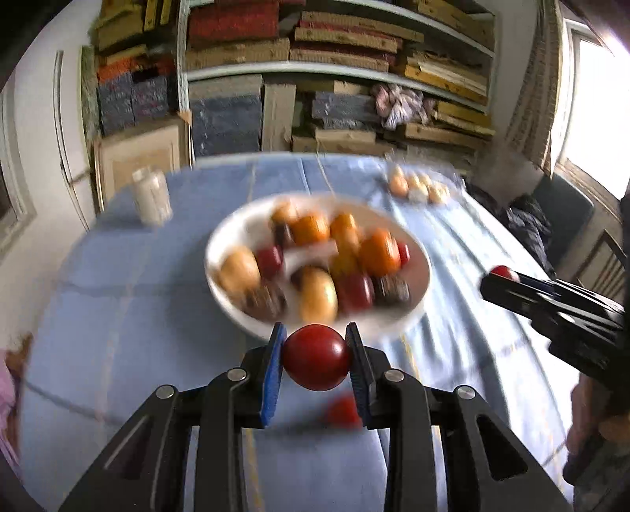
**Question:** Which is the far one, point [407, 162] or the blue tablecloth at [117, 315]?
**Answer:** point [407, 162]

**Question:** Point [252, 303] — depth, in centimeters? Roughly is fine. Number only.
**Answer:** 20

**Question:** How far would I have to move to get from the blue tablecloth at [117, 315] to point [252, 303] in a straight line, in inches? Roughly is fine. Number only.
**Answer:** 7

